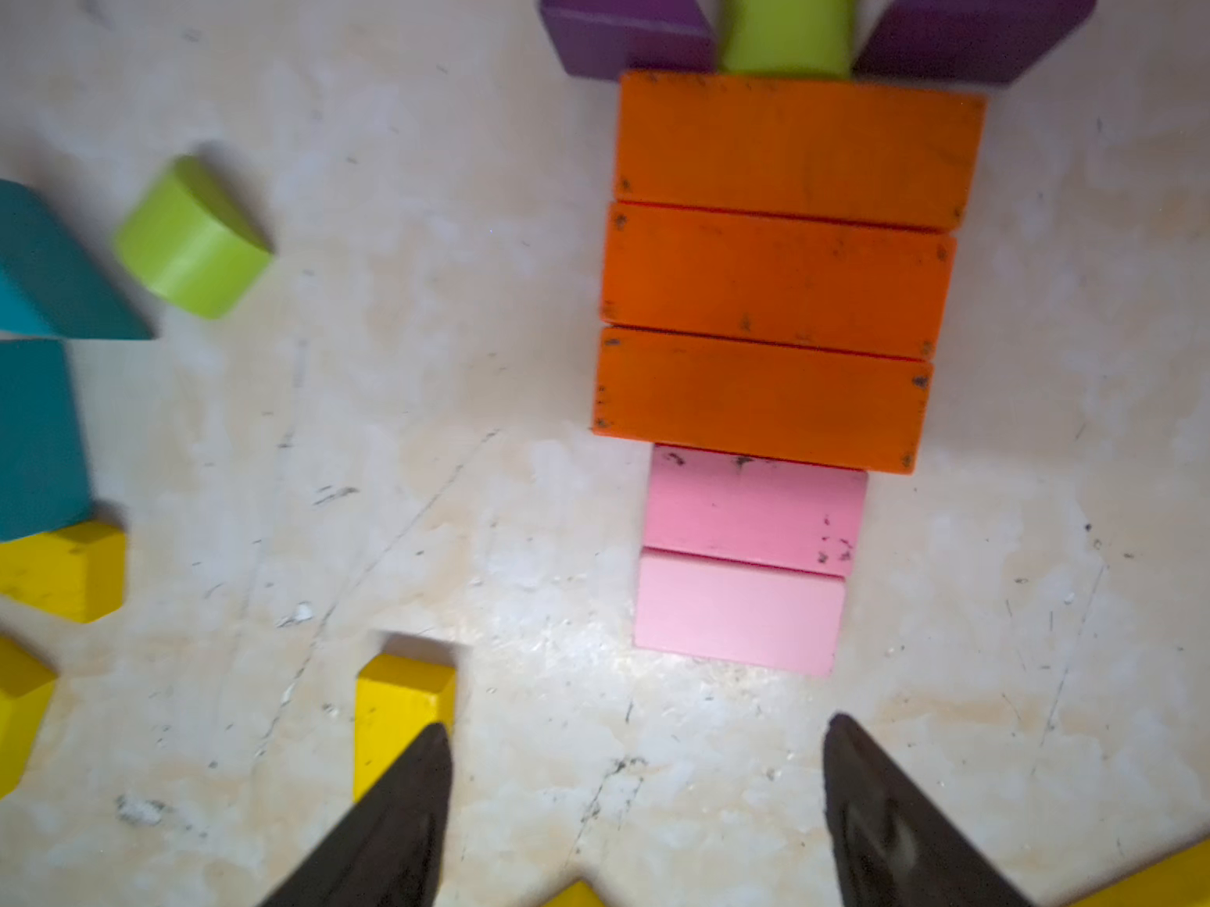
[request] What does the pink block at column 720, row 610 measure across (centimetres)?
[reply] 2.9 centimeters
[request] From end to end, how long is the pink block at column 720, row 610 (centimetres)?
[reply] 6.0 centimeters
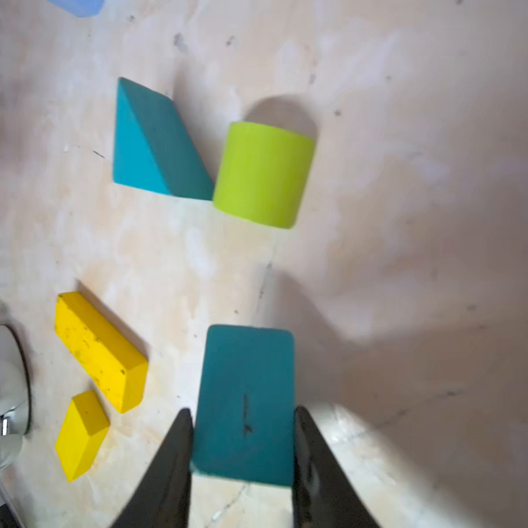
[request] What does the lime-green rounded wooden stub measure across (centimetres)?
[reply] 3.1 centimeters
